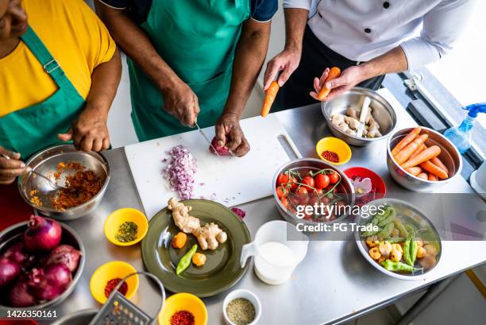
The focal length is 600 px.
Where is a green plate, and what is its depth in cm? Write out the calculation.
Position in the image: (215, 260)
Edges: (142, 254), (250, 241)
Span in pixels = sqrt((250 - 142)^2 + (254 - 241)^2) = 109 px
Actual span: about 25.4 cm
Depth = focal length * actual span / span in pixels = 600 * 25.4 / 109 = 139.8 cm
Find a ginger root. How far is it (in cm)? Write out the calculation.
Position in the image: (194, 226)
Edges: (168, 204), (221, 243)
Span in pixels = sqrt((221 - 168)^2 + (243 - 204)^2) = 66 px
Actual span: about 15.6 cm
Depth = focal length * actual span / span in pixels = 600 * 15.6 / 66 = 141.8 cm
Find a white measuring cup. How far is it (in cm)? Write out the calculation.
Position in the image: (275, 251)
Edges: (256, 272), (296, 230)
Span in pixels = sqrt((296 - 256)^2 + (272 - 230)^2) = 58 px
Actual span: about 13.7 cm
Depth = focal length * actual span / span in pixels = 600 * 13.7 / 58 = 141.7 cm
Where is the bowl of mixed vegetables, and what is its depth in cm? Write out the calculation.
Position in the image: (399, 240)
Edges: (366, 204), (433, 268)
Span in pixels = sqrt((433 - 366)^2 + (268 - 204)^2) = 93 px
Actual span: about 22.6 cm
Depth = focal length * actual span / span in pixels = 600 * 22.6 / 93 = 145.8 cm
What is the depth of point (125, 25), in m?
1.622
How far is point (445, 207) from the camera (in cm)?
160.2
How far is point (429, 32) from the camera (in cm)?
167.2
